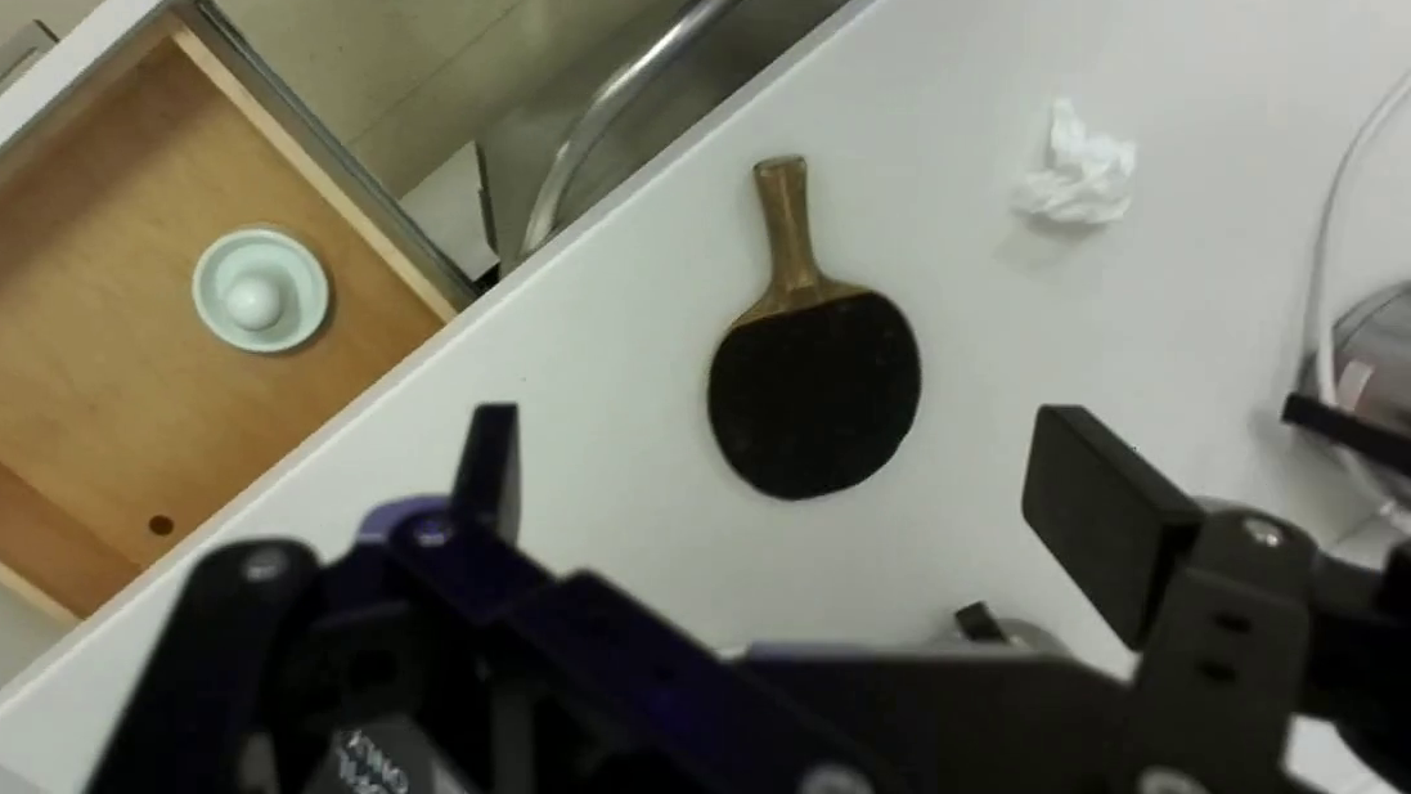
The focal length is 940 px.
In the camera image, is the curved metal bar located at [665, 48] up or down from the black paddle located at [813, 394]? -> up
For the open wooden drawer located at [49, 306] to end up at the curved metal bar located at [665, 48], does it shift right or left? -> right
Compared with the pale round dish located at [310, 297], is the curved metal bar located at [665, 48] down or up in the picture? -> up
